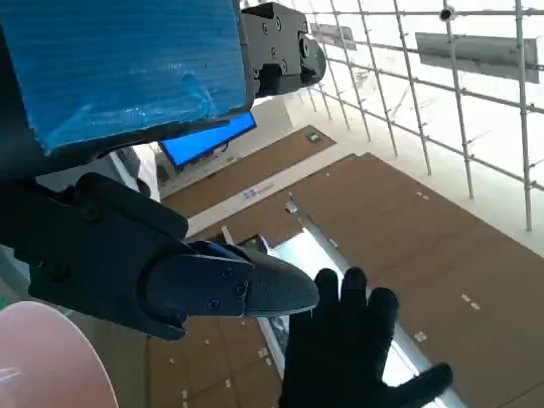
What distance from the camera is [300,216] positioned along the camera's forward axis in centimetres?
382.8

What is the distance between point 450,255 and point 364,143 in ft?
6.901

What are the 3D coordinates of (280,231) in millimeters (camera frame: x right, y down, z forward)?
(78, 256, 3771)

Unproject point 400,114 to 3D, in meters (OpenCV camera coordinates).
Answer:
(1.420, -0.995, 4.406)

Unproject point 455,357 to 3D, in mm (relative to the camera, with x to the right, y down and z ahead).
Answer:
(1012, 844, 2221)

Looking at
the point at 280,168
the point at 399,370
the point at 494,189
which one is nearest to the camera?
the point at 399,370

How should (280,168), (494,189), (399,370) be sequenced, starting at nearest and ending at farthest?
(399,370)
(494,189)
(280,168)

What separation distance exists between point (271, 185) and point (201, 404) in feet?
8.472

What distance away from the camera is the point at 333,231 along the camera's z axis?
3.438 meters

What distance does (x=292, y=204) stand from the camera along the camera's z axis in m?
4.020

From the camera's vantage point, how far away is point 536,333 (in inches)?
85.88

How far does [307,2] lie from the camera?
5.103 metres

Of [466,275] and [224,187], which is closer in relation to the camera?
[466,275]

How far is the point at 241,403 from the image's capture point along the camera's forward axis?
2.300m

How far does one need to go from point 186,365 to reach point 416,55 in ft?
11.069

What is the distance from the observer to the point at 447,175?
3660 mm

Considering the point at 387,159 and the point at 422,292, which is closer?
the point at 422,292

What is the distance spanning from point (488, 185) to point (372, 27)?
2.066 m

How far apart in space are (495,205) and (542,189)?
1.098 feet

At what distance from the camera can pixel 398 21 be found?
3.760 m

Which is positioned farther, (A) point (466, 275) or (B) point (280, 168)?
(B) point (280, 168)

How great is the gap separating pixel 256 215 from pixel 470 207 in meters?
1.976

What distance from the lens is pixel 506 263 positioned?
8.533 ft
